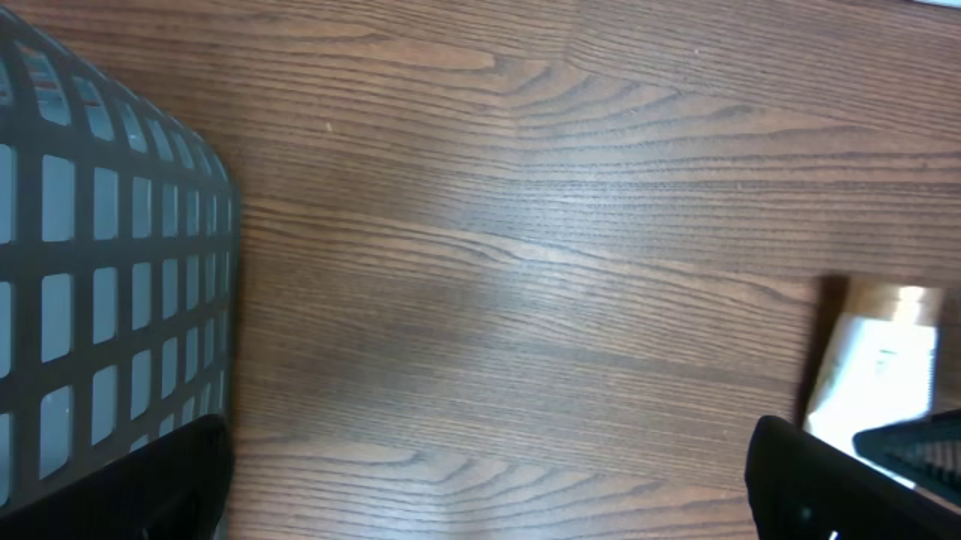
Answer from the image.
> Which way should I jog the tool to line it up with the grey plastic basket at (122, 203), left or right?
left
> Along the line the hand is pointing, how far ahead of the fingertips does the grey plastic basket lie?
100 millimeters
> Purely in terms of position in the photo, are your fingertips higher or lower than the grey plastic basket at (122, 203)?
lower
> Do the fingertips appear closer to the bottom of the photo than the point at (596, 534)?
no
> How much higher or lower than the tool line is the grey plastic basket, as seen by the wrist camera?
up 16 millimeters
